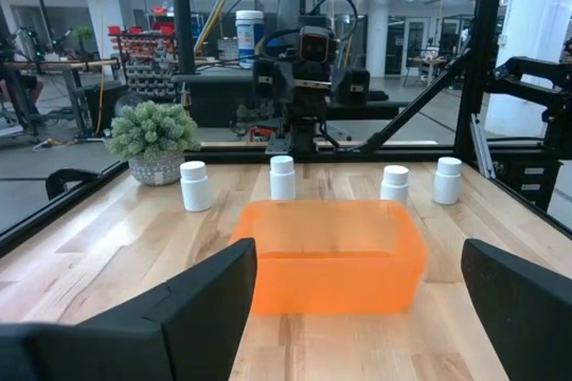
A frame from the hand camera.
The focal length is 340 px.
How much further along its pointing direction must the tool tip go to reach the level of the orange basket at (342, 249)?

30.1 centimeters

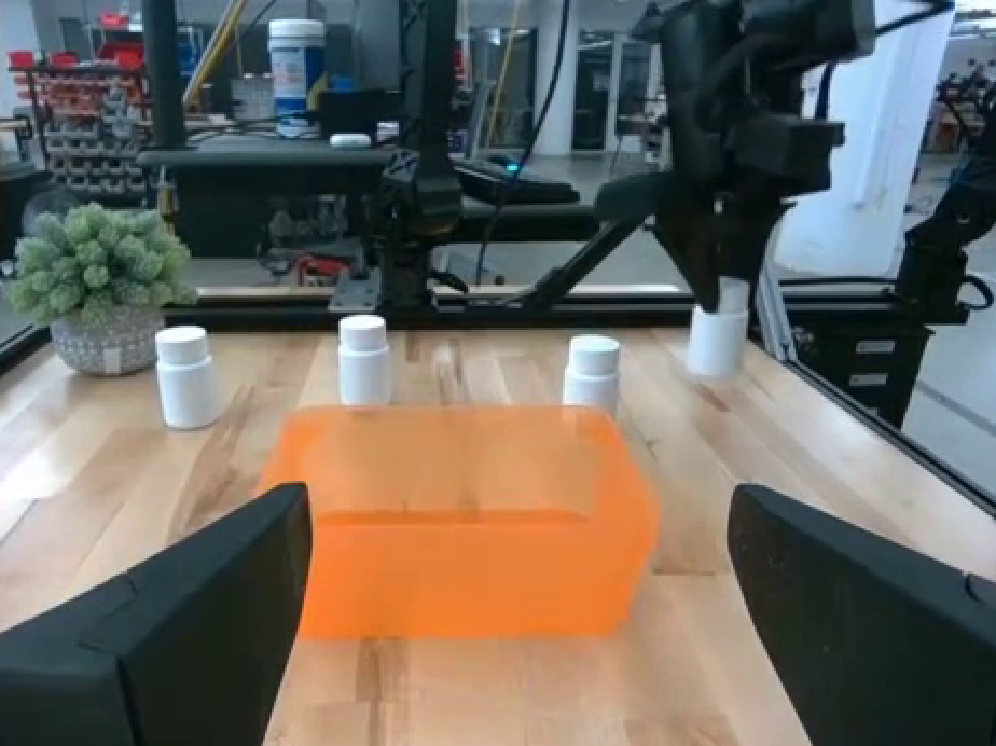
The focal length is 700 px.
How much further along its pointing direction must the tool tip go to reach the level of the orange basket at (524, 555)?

18.5 centimeters

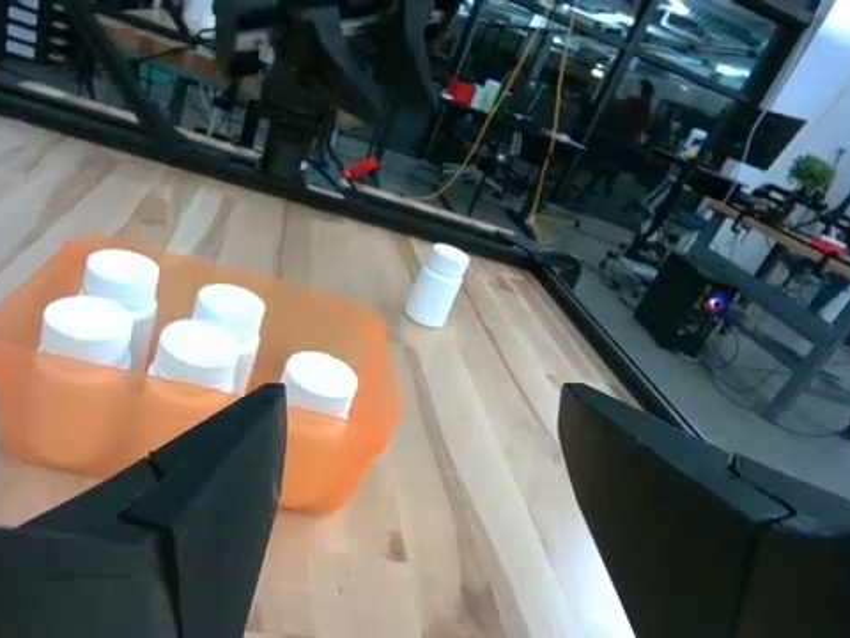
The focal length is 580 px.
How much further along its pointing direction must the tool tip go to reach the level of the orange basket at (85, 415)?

11.7 centimeters

